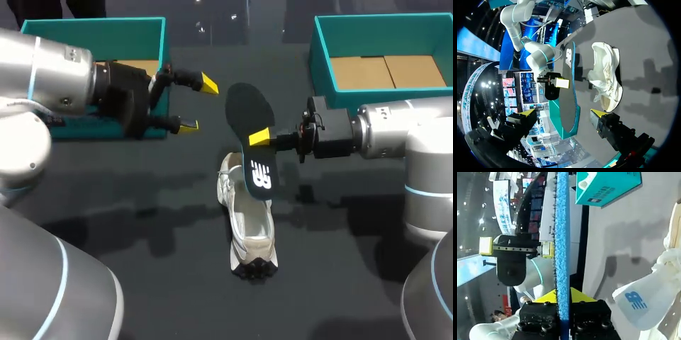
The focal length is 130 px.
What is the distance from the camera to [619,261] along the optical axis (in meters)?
0.45

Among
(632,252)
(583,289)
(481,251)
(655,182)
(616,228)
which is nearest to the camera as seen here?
(481,251)

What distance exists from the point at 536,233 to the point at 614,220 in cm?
237.4

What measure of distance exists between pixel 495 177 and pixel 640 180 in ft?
25.92

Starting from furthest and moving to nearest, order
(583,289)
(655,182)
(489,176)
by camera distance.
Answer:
(489,176) → (583,289) → (655,182)

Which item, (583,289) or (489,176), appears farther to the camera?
(489,176)

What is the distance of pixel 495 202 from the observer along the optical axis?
18.808 ft

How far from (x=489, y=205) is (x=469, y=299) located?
503.2cm

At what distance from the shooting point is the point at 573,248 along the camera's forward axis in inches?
101.71

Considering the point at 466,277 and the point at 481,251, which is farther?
the point at 466,277

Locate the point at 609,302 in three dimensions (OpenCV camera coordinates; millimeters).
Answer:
(166, 194, 509)

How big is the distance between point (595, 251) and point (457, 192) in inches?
245.44

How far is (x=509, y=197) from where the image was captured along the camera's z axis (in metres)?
5.78

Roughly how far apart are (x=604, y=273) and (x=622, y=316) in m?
0.24

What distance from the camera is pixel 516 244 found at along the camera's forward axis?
25.4cm

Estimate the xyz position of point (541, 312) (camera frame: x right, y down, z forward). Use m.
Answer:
(-0.017, 0.037, 0.080)

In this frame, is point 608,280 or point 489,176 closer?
point 608,280

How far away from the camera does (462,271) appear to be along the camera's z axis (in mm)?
4612

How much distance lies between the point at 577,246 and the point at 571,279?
666mm

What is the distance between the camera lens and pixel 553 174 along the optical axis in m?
2.34

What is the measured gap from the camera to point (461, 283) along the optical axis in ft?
14.96

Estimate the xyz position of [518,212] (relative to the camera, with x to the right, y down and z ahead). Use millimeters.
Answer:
(-1013, -852, 2393)

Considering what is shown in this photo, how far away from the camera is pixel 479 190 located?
4879 millimetres
